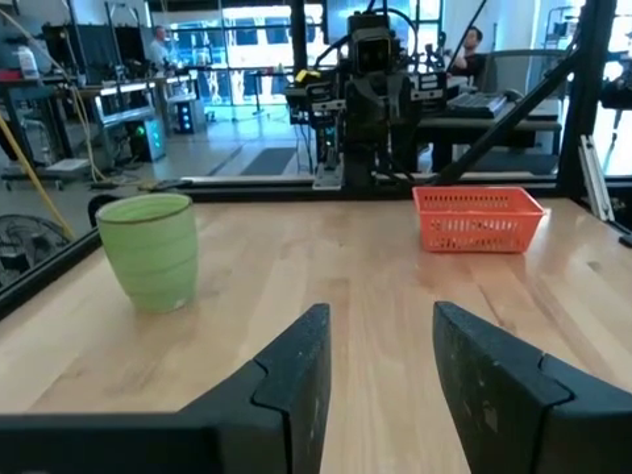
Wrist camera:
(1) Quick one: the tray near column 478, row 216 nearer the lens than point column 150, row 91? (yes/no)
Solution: yes
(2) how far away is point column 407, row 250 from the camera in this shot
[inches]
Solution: 21.3 in
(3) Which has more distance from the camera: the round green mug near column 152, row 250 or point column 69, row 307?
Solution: point column 69, row 307
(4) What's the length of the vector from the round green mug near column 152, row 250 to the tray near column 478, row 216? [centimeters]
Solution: 36.2 cm
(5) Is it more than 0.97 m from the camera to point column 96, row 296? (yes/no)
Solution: no
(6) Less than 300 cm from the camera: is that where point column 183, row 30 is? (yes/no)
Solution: no
